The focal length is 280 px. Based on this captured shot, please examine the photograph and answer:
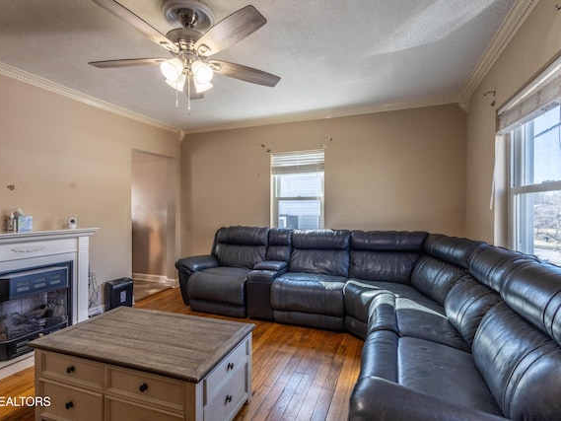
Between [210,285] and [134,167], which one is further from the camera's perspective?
[134,167]

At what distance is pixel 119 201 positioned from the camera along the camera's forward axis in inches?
143

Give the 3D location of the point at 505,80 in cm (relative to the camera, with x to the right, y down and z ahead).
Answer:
(177, -103, 221)

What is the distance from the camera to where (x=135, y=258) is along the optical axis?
5.01 meters

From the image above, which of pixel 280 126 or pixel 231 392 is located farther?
pixel 280 126

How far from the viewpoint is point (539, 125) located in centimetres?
196

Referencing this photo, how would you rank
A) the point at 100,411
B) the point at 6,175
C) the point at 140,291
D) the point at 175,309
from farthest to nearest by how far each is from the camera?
1. the point at 140,291
2. the point at 175,309
3. the point at 6,175
4. the point at 100,411

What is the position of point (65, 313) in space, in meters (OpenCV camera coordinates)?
(-2.15, 1.02, 2.74)

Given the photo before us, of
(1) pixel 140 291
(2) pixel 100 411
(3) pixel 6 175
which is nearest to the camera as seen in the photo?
(2) pixel 100 411

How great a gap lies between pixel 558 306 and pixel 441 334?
900 millimetres

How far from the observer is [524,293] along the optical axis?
130 centimetres

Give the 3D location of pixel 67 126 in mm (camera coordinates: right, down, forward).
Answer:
(-2347, -925, 3019)

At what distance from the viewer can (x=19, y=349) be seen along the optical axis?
2275mm

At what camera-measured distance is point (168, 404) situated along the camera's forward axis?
1.36m

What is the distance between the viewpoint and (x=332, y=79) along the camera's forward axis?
281 centimetres

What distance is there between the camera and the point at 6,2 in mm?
1679

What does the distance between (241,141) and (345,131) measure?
1.61m

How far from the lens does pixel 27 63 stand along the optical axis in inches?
94.9

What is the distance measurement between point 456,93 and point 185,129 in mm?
3870

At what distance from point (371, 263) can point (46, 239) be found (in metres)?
3.38

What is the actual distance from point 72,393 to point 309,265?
8.26ft

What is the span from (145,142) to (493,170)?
13.7 ft

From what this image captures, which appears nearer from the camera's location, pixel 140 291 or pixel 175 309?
pixel 175 309
